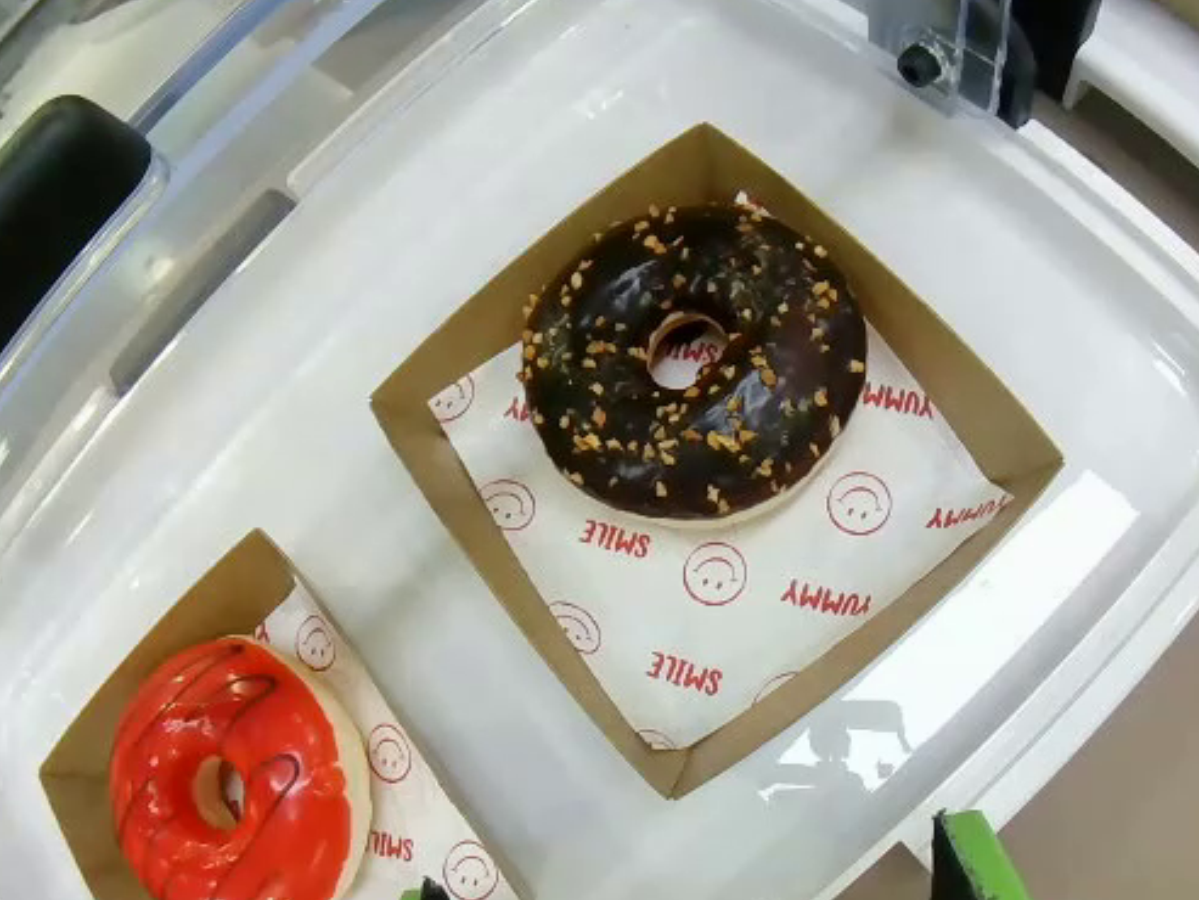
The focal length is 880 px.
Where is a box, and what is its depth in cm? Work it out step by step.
Position in the image: (699, 166)
Opposite edges: (539, 242), (880, 651)
Apparent size = sqrt((880 - 539)^2 + (651 - 242)^2) = 533 px
Actual size ≈ 14.8 cm
Depth = focal length * actual size / apparent size = 880 * 14.8 / 533 = 24.4 cm
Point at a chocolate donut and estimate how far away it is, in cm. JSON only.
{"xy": [716, 446], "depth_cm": 21.2}
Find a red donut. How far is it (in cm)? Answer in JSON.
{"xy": [241, 767], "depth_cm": 23.6}
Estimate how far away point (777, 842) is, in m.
0.23
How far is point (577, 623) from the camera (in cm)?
25.0
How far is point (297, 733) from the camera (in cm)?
23.3
